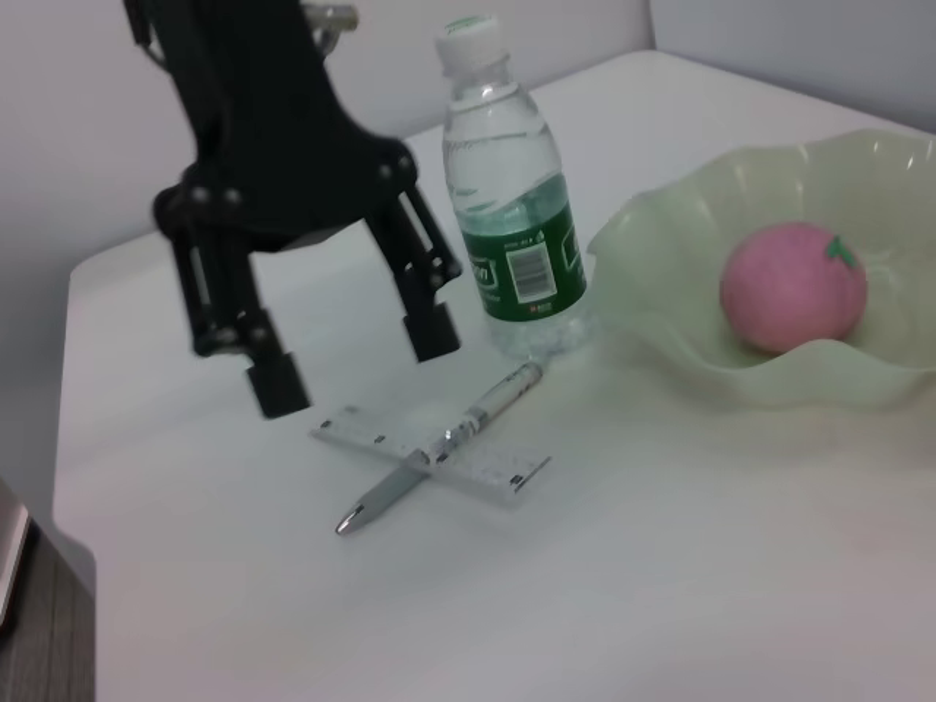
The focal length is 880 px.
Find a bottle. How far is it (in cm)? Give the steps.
Position in the image: (512, 220)
Edge pixels: (451, 200), (561, 172)
Size in the image = sqrt((561 - 451)^2 + (200 - 172)^2) = 114 px
Physical size: about 5.7 cm
Depth = focal length * physical size / size in the image = 880 * 5.7 / 114 = 44.0 cm
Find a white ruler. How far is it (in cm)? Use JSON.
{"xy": [497, 471], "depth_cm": 41.4}
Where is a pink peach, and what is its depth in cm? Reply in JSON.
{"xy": [790, 287], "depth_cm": 40.1}
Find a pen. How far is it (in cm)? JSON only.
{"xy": [440, 446], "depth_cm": 43.0}
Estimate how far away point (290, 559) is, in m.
0.405
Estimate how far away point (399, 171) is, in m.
0.304
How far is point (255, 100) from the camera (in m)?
0.274
